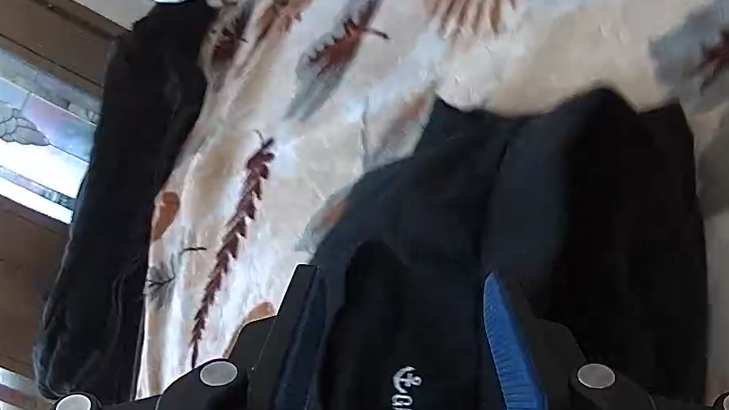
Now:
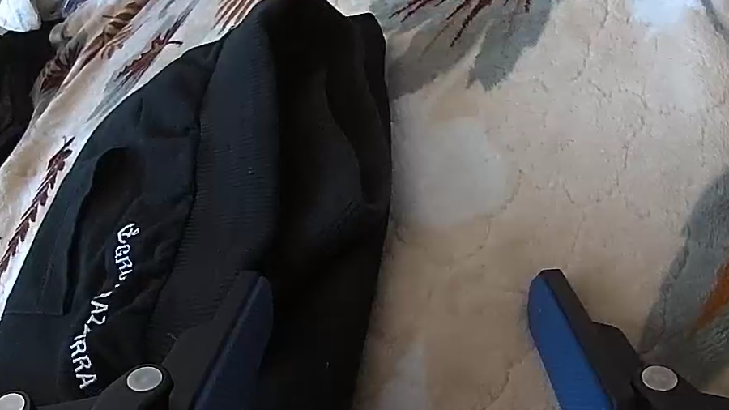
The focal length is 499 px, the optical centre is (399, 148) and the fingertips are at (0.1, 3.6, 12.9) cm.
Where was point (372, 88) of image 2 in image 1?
[688, 212]
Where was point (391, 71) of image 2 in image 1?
[702, 171]
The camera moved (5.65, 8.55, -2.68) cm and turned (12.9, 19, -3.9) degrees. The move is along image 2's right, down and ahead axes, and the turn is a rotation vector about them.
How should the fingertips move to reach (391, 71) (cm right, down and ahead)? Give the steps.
Match in image 1: (702, 171)
Lens distortion: large, but it has little effect on this depth
Corrected for the turn = (702, 171) rotated by (-12.9, -19, 3.9) degrees = (508, 291)
Shift in y = 291 - 71 = 220 px
Pixels from centre = 291 - 148 = 143 px
Depth = (focal length * move down - pixels from centre * move ahead) / shift = (499 * 8.55 - 143 * (-2.68)) / 220 = (4266.45 - (-383.24)) / 220 = 4649.69 / 220 = 21.1 cm
Right of the camera = (x - centre x) * depth / focal length = (391 - 399) * 21.1 / 499 = -0.3 cm
Down from the camera = (y - centre y) * depth / focal length = (71 - 148) * 21.1 / 499 = -3.3 cm
Offset = (right, down, depth) - fingertips = (-0.3, -3.3, 21.1) - (0.1, 3.6, 12.9) = (-0.4, -6.9, 8.2) cm
Would closing now pinch that exact spot? no
